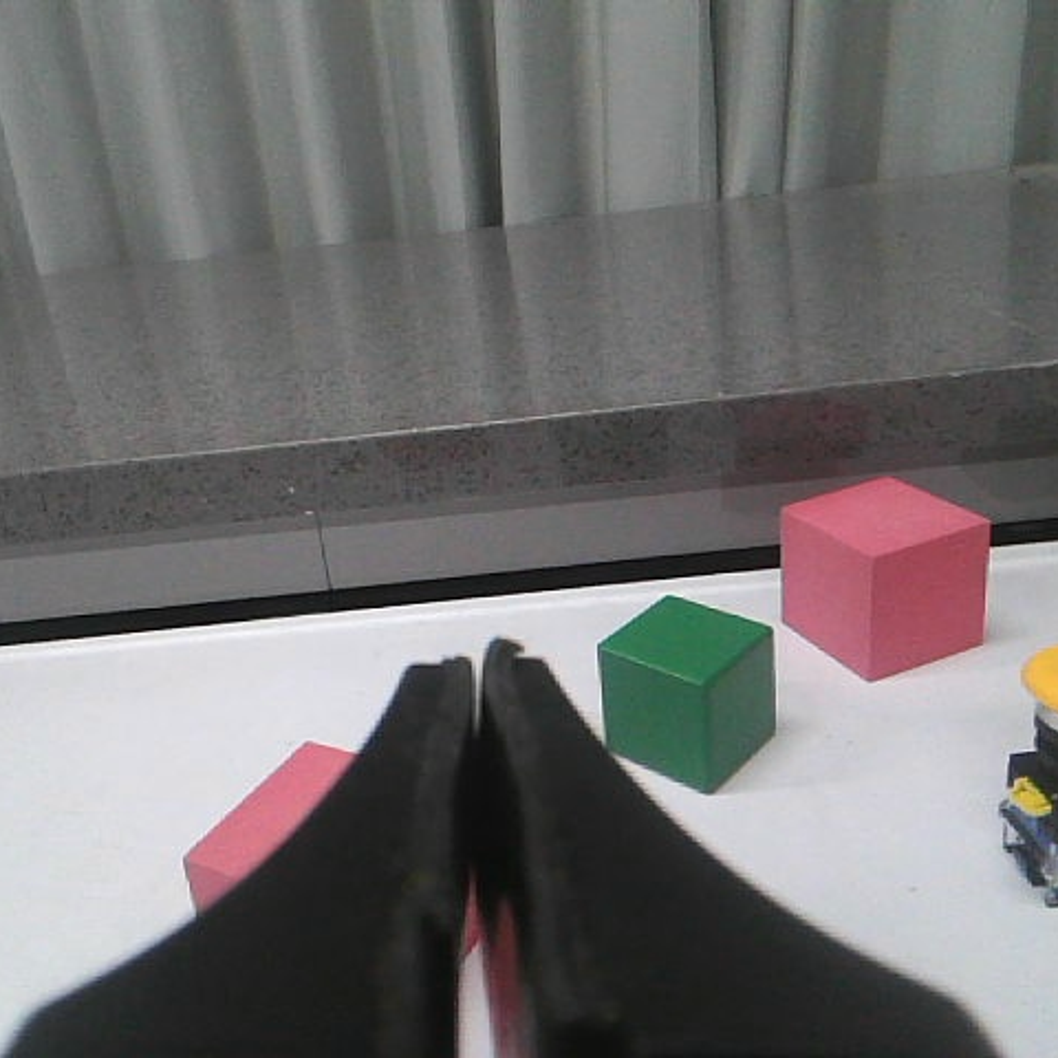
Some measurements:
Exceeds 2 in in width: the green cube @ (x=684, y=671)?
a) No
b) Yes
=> b)
